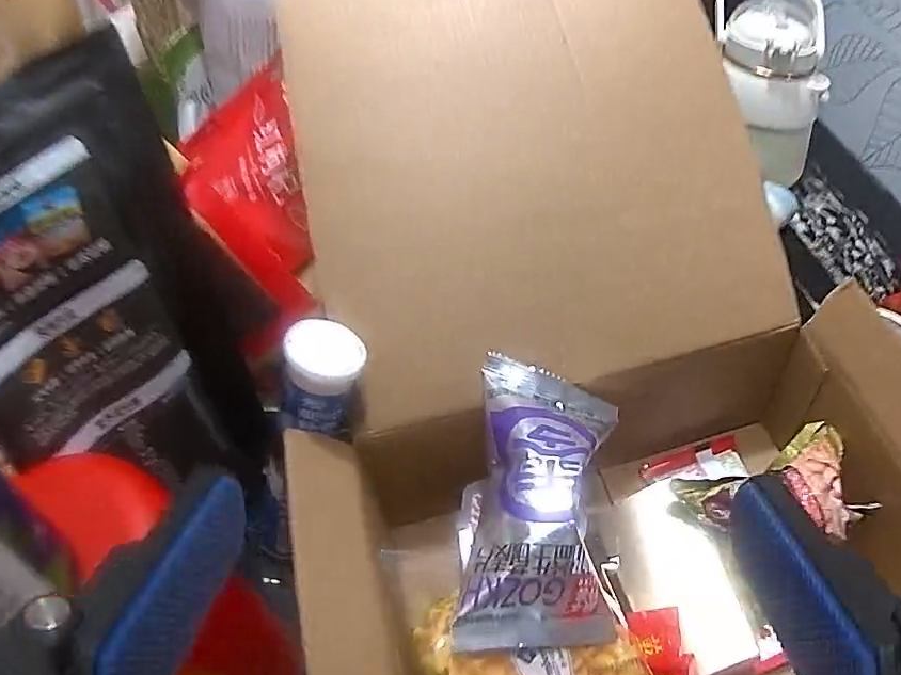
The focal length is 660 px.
<question>If this photo were flipped upside down, would the silver-purple packet located at column 538, row 479 appear above the black pouch?
(a) no
(b) yes</question>
<answer>b</answer>
<question>If the picture were mirrored vertically, on which side of the small white-capped bottle located at column 325, row 388 would the brown-green packet located at column 810, row 473 show up, right or left?
(a) right
(b) left</question>
<answer>a</answer>
<question>Which direction should the silver-purple packet located at column 538, row 479 be nudged, left or right, to bring it sideways toward the black pouch in the picture?
(a) right
(b) left</question>
<answer>b</answer>
<question>Suppose someone rolled the brown-green packet located at column 810, row 473 directly at the small white-capped bottle located at column 325, row 388. Would it head toward the left or right of the photo?
(a) left
(b) right</question>
<answer>a</answer>
<question>To push the red container located at column 100, row 511 off the farther of the photo's left and right edges, which side of it do I poke, left or right?
(a) right
(b) left</question>
<answer>b</answer>
<question>Suppose the black pouch and the silver-purple packet located at column 538, row 479 swapped positions. From the camera's view, which side of the black pouch would the silver-purple packet located at column 538, row 479 sit on, left or right?
(a) left
(b) right</question>
<answer>a</answer>
